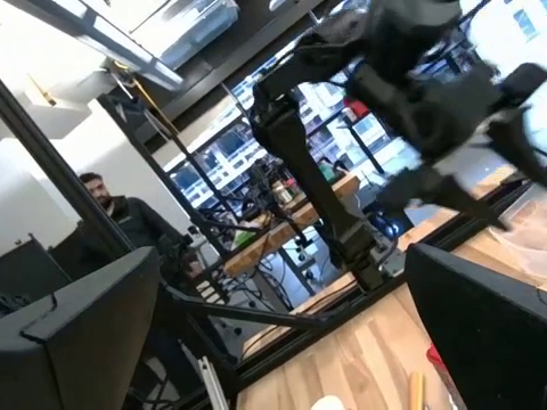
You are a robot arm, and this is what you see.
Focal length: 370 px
Determine whether the spot at pixel (107, 42) or the spot at pixel (268, 365) is closer to the camera.
Answer:
spot at pixel (268, 365)
Tell me the distance from the viewpoint to the spot at pixel (301, 351). Measure in cm. Leave out the unit.
Answer:
74.8
From where the camera stands, is the spot at pixel (276, 302) or the spot at pixel (501, 322) closer?
Answer:
spot at pixel (501, 322)
What's the distance from my viewpoint to the spot at pixel (203, 98) (cm)? Leave out the unit.
Answer:
440.6
Range to the spot at pixel (244, 384) (cm)? Leave out the unit.
Answer:
75.9
